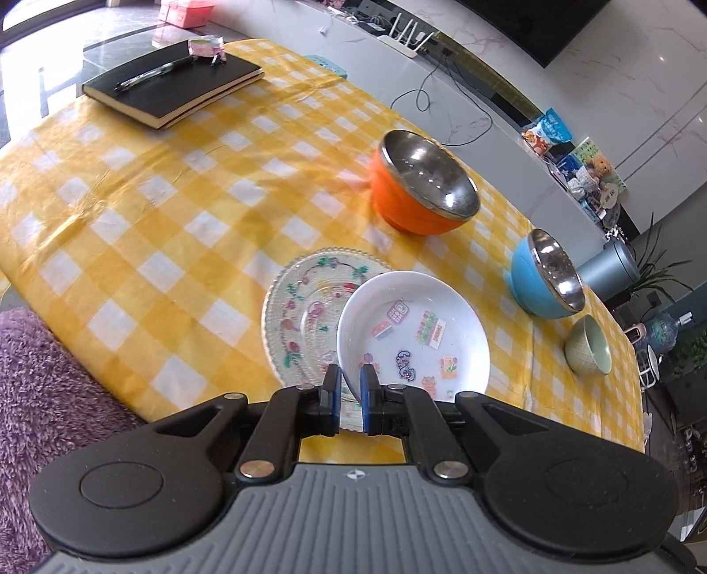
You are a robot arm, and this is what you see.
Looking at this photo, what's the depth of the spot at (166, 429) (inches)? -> 2.8 inches.
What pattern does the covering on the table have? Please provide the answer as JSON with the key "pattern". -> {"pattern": "checked"}
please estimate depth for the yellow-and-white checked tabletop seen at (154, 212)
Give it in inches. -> 8.9 inches.
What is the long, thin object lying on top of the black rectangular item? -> It is a pen.
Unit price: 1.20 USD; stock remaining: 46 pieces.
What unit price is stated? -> 1.20 USD
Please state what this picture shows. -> The picture shows a robotic gripper above a table with a checked cloth, on which there are several bowls, a decorated glass plate and a black notebook with a pen on it.
